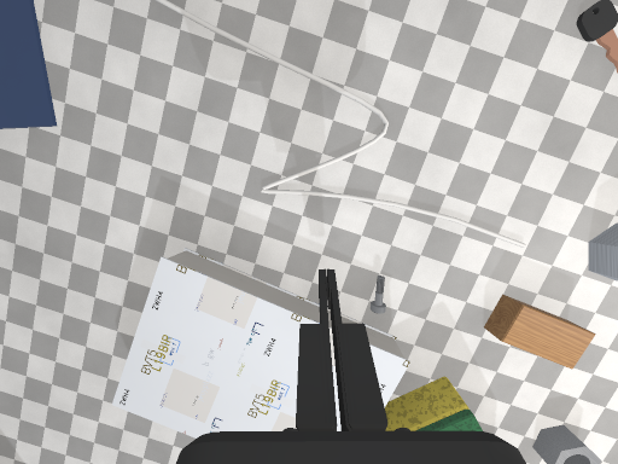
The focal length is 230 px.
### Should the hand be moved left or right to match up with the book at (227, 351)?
Left.

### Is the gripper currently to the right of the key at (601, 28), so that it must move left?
Nope.

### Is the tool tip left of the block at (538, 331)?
Yep.

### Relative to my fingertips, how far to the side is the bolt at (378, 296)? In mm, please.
Right by 40 mm.

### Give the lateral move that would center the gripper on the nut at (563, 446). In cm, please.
Right by 19 cm.

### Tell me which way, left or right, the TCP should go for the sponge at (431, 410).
Right.

